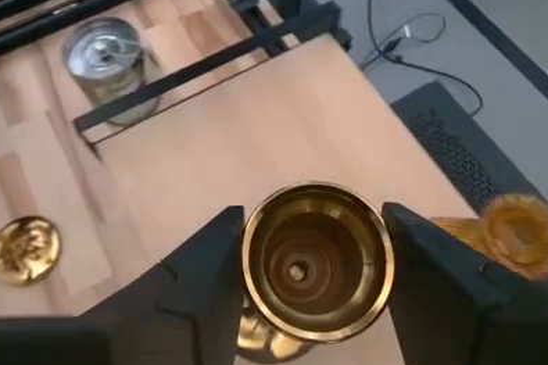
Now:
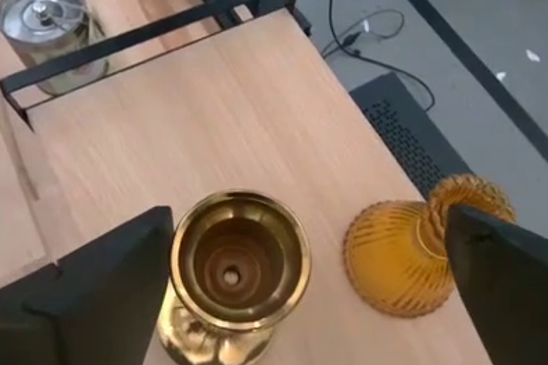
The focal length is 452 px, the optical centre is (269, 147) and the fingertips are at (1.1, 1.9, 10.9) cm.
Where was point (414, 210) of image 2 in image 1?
[465, 227]
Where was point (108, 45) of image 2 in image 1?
[167, 81]
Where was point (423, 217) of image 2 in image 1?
[475, 236]
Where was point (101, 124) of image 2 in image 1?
[163, 152]
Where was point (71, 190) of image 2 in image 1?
[138, 214]
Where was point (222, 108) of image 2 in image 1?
[274, 132]
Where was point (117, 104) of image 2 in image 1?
[176, 134]
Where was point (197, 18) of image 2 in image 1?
[247, 51]
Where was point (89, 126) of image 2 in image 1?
[152, 155]
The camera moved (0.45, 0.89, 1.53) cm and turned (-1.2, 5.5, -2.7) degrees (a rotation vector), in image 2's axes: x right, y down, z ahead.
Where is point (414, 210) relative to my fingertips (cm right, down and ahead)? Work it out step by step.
Match in image 1: (465, 227)
Lens distortion: small, but there's too little parallax to triangulate reliably
Depth ≈ 23.4 cm
Right of the camera = (x − centre x) × depth / focal length = (414 − 269) × 23.4 / 452 = 7.5 cm
Down from the camera = (y − centre y) × depth / focal length = (210 − 147) × 23.4 / 452 = 3.3 cm
From the fingertips = (right, down, depth) − fingertips = (7.5, 3.3, 23.4) − (1.1, 1.9, 10.9) = (6.4, 1.4, 12.5) cm
Is that point where the fingertips would close? no
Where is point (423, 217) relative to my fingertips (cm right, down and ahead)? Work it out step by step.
Match in image 1: (475, 236)
Lens distortion: small, but there's too little parallax to triangulate reliably
Depth ≈ 20.3 cm
Right of the camera = (x − centre x) × depth / focal length = (423 − 269) × 20.3 / 452 = 6.9 cm
Down from the camera = (y − centre y) × depth / focal length = (217 − 147) × 20.3 / 452 = 3.1 cm
From the fingertips = (right, down, depth) − fingertips = (6.9, 3.1, 20.3) − (1.1, 1.9, 10.9) = (5.8, 1.2, 9.4) cm
Is that point where the fingertips would close? no
